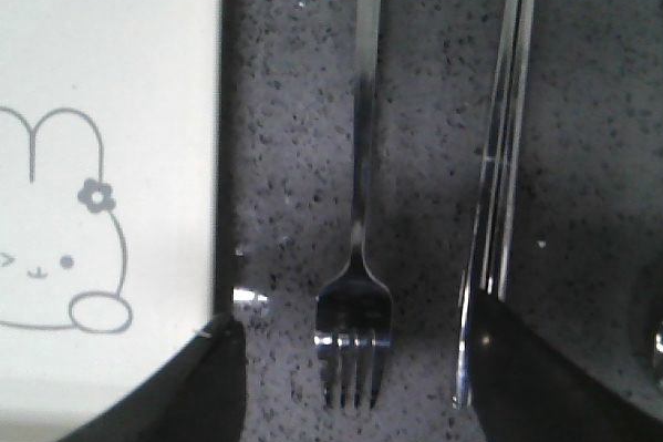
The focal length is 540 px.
Question: How far ahead along the tool axis is the fork at pixel [352, 320] from the TCP?
Answer: about 5.2 cm

Question: How big is the sideways gap from the hand to the fork at pixel [352, 320], and which way?
Answer: left: 0.3 cm

